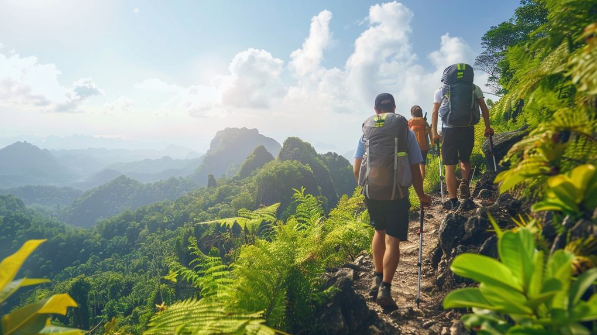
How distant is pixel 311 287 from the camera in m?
2.88

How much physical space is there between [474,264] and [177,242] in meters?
61.3

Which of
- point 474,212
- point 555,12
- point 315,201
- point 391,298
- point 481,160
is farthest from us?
point 481,160

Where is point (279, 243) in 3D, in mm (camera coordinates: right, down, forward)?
(-194, 738, 2969)

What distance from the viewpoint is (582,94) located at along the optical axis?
87.0 inches

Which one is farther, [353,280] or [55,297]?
[353,280]

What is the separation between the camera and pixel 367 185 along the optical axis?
360 cm

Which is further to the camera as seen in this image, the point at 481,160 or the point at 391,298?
the point at 481,160

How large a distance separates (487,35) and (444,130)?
32.5 meters

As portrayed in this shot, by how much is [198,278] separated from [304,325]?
3.72 feet

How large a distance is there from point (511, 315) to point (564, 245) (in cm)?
73

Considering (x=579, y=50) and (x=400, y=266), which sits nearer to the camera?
(x=579, y=50)

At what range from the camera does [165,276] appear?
3.56 metres

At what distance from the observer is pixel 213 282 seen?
279cm

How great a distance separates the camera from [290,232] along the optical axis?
3.04 m

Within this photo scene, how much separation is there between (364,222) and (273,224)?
125 inches

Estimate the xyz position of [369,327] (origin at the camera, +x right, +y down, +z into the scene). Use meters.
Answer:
(0.64, 1.48, 2.87)

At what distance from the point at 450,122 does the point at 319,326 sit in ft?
12.7

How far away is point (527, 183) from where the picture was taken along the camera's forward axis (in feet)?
7.91

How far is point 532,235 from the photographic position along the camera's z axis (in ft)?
5.02

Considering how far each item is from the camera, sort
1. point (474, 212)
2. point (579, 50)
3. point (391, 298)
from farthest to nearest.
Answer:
1. point (474, 212)
2. point (391, 298)
3. point (579, 50)

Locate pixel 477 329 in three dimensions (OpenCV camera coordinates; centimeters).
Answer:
(110, 100, 197)

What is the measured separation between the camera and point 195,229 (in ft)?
205
